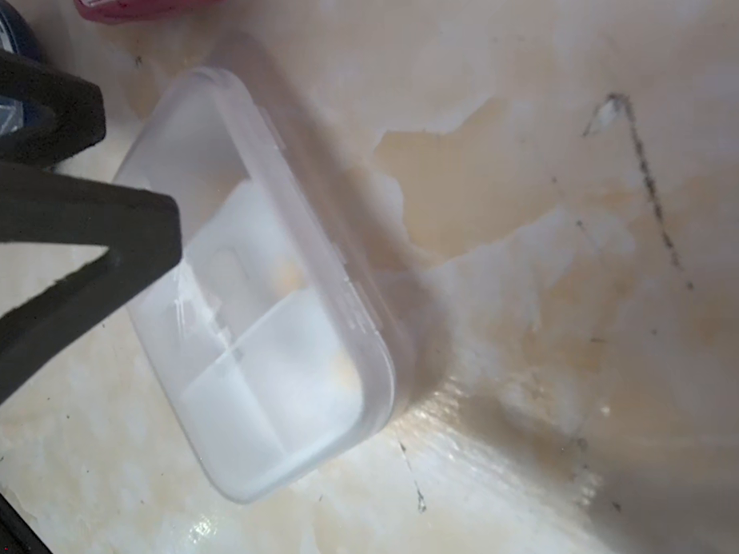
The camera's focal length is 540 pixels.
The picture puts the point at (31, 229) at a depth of 9.7 centimetres.
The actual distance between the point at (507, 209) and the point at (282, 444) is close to 7.6 centimetres.
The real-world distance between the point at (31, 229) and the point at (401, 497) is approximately 10.2 centimetres.
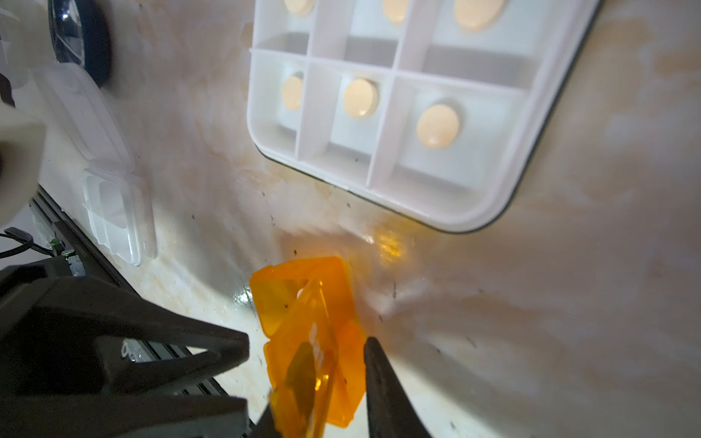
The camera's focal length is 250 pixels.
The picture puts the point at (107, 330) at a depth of 10.3 centimetres.
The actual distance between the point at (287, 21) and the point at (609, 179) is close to 10.9 centimetres.
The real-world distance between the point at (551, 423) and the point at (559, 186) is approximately 7.0 centimetres.
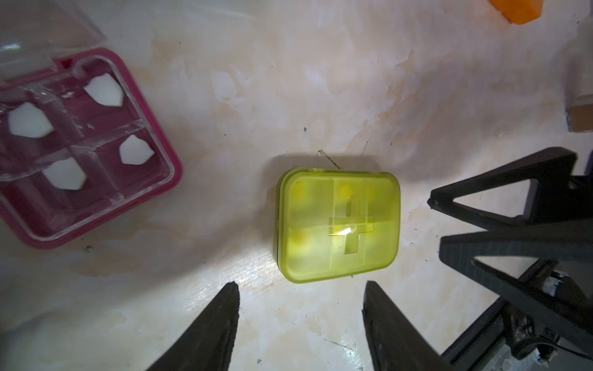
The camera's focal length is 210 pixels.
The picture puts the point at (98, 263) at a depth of 10.8 centimetres.
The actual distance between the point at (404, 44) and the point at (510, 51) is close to 17.5 centimetres.
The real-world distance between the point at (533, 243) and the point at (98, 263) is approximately 21.4 centimetres.
